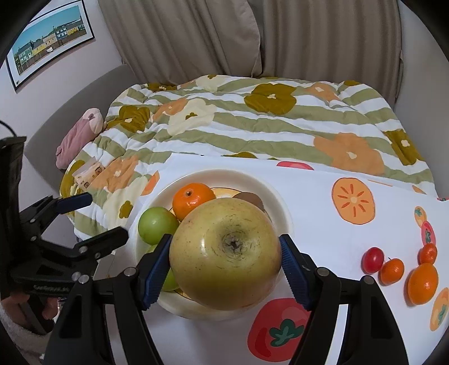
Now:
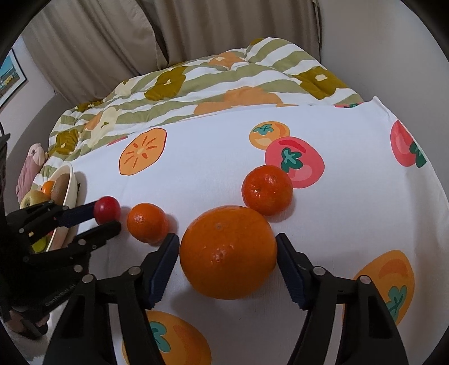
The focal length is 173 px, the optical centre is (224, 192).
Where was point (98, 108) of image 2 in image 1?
[175, 94]
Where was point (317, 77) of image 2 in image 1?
[402, 142]
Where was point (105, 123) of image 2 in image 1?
[192, 114]
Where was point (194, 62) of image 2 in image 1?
[289, 82]
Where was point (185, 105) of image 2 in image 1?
[300, 131]
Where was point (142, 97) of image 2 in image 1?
[241, 101]
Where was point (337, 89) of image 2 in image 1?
[417, 160]
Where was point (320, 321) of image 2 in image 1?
on the gripper
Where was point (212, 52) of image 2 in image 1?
[304, 76]
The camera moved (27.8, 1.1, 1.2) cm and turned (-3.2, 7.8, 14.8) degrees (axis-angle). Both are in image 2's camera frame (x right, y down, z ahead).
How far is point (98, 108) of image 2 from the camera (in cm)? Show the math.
Same point in image 1: (175, 94)
Lens distortion: too large to triangulate
Depth by eye ≈ 89.4 cm
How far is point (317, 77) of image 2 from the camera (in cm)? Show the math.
Same point in image 1: (402, 142)
Lens distortion: too large to triangulate
Depth by eye ≈ 48.0 cm
